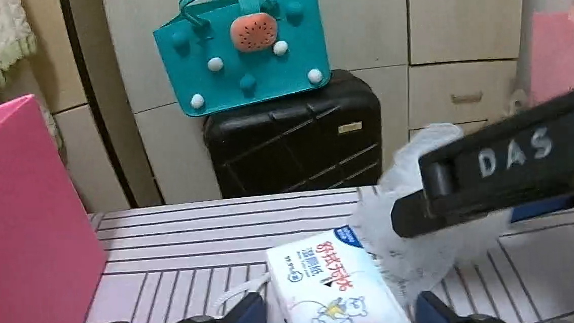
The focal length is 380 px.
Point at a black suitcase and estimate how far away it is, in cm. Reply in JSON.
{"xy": [320, 138], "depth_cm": 72.1}
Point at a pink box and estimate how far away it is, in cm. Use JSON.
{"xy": [15, 257], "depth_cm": 11.8}
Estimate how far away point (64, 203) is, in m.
0.162
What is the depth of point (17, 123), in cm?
12.3
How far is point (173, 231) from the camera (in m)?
0.220
